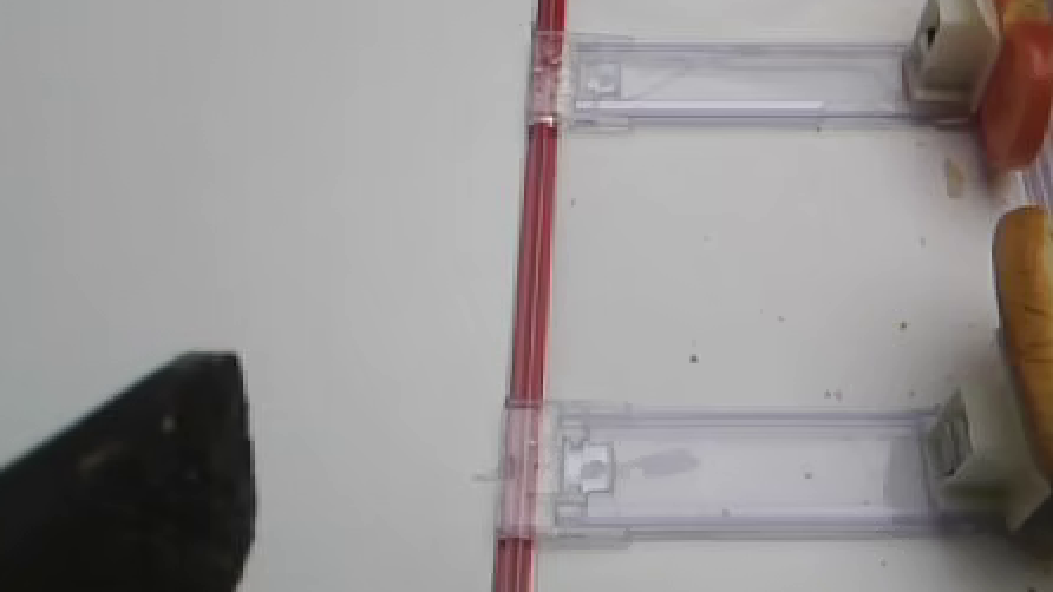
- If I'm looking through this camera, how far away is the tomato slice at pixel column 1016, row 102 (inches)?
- 13.7 in
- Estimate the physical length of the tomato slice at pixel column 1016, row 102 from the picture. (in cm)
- 4.6 cm
